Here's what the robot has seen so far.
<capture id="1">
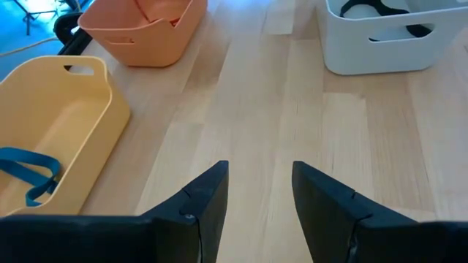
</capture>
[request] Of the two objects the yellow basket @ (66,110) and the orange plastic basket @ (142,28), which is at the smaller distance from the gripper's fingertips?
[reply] the orange plastic basket
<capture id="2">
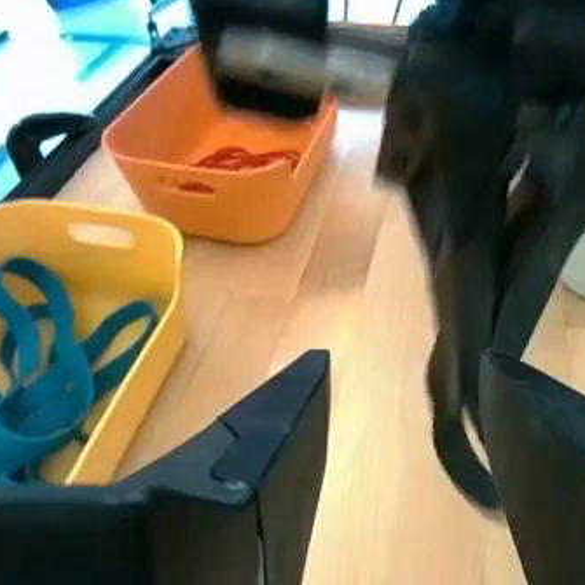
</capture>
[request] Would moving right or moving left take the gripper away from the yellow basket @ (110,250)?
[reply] right
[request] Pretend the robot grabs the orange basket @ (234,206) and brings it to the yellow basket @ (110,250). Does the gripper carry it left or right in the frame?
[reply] left
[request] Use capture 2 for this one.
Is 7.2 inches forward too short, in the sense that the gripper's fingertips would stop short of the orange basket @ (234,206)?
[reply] yes
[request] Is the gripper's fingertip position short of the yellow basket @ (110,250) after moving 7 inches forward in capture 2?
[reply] yes
